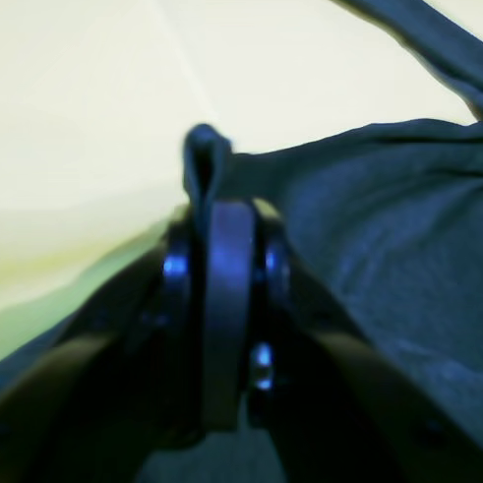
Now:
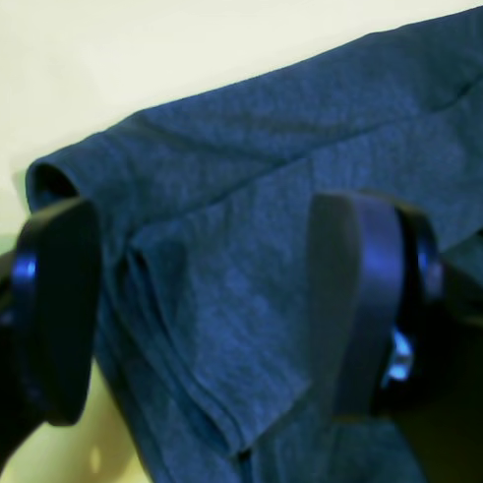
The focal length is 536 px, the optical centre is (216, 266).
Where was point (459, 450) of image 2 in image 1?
on the gripper
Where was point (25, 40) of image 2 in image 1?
out of view
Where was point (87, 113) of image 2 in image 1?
out of view
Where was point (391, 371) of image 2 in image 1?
on the gripper
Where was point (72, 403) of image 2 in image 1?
on the gripper
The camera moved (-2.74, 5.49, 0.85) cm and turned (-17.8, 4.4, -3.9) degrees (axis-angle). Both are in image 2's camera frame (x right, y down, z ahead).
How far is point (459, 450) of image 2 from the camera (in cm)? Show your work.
Same point in image 1: it moves with the camera, so can't triangulate
Estimated depth ≈ 7.8 cm
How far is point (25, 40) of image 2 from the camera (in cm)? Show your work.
Same point in image 1: out of view, so can't triangulate
Estimated depth ≈ 14.4 cm
